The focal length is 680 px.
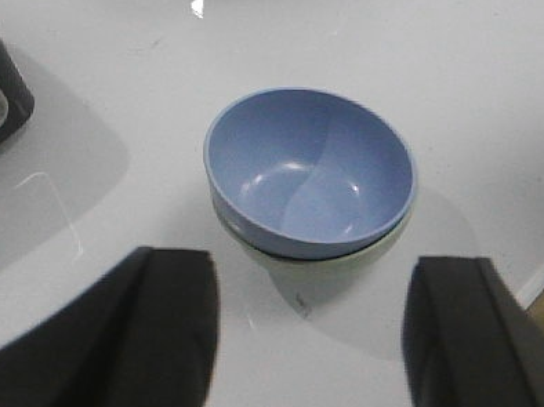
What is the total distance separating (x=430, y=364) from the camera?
0.098 meters

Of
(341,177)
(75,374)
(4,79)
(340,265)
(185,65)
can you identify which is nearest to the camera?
(75,374)

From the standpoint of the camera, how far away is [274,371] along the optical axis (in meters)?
0.420

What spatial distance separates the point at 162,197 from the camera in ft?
1.690

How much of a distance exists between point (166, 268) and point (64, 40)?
0.590 meters

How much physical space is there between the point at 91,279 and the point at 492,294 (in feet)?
1.332

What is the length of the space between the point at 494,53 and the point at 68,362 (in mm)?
552

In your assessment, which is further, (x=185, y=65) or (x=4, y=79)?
(x=185, y=65)

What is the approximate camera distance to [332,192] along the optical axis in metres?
0.476

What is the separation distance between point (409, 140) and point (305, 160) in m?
0.093

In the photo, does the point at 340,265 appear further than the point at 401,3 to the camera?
No

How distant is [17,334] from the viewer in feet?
1.501

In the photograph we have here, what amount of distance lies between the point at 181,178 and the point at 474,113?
0.237 meters

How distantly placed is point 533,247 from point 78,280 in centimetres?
30.8

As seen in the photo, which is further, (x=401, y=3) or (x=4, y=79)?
(x=401, y=3)

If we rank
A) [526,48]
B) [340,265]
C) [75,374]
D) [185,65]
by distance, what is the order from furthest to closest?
[185,65], [526,48], [340,265], [75,374]

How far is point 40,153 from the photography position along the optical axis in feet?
1.830

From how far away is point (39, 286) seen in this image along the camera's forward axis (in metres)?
0.479

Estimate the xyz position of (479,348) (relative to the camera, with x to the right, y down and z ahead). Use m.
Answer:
(0.028, 0.019, 0.092)

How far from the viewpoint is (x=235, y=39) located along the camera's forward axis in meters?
0.621

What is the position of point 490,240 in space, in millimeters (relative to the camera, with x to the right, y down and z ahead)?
(149, 25, 457)

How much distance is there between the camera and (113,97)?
0.591 metres

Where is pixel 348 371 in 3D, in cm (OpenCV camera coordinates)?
(4.6, 10.0, 41.4)
